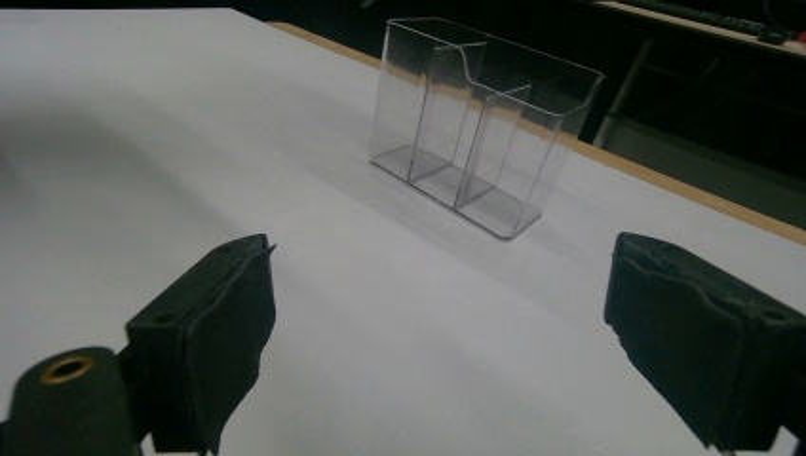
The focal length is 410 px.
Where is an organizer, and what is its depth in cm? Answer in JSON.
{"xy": [481, 107], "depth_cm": 23.3}
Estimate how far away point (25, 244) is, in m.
0.20
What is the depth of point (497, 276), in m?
0.24
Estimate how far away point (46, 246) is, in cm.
19.7
